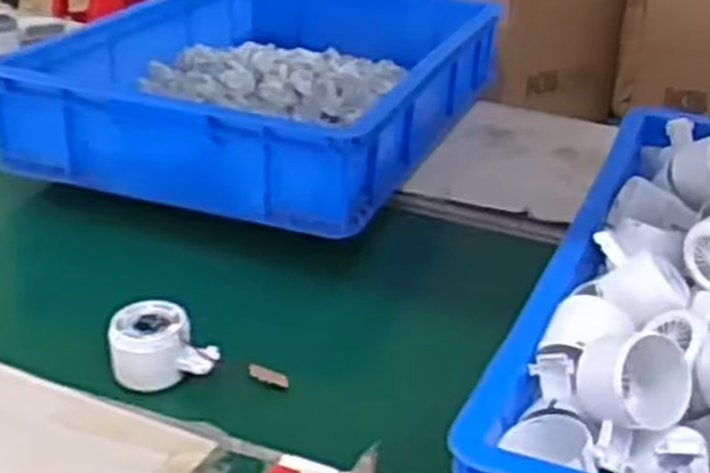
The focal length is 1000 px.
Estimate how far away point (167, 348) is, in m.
0.80
